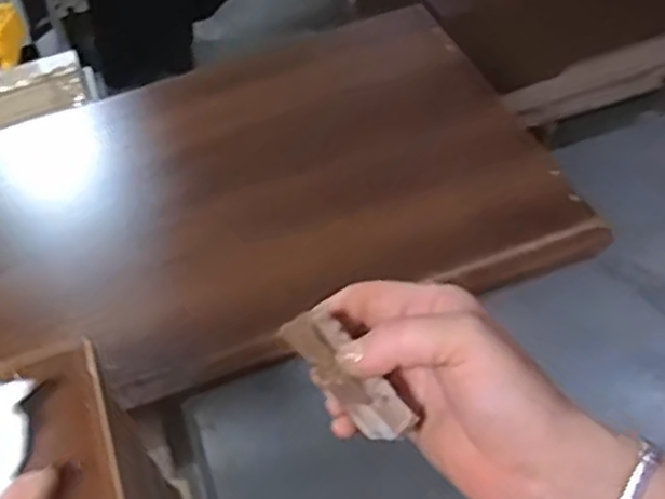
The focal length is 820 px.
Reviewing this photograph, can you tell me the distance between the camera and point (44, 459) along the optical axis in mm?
328

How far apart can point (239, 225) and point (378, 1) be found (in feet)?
4.190

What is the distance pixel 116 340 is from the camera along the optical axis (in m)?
0.759

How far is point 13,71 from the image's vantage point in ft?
2.993

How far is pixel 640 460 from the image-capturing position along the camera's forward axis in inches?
13.74

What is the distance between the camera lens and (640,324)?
162.5 centimetres

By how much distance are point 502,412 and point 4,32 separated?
2.555 ft

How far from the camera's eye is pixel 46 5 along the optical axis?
1.541 meters

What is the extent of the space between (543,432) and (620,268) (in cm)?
145.3

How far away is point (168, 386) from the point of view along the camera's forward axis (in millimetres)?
617

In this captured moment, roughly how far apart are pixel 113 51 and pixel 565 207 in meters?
1.356

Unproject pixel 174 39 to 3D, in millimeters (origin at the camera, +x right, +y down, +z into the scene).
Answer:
(-369, -490, 1867)

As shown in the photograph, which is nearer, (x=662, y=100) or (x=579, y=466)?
(x=579, y=466)

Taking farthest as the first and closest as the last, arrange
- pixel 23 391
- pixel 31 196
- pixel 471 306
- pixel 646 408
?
pixel 646 408, pixel 31 196, pixel 471 306, pixel 23 391

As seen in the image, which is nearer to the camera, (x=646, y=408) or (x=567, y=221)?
(x=567, y=221)

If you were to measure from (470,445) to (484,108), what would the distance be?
17.02 inches

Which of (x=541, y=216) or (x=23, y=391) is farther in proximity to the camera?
(x=541, y=216)

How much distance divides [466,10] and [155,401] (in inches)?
52.75

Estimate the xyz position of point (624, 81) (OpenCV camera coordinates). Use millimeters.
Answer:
(691, -403, 2011)

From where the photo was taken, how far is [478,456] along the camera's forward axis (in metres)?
0.359

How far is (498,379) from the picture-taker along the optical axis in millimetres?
341

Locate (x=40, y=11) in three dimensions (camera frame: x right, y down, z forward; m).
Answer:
(-0.578, -0.471, 1.558)

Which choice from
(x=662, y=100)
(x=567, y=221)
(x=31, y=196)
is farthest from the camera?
(x=662, y=100)
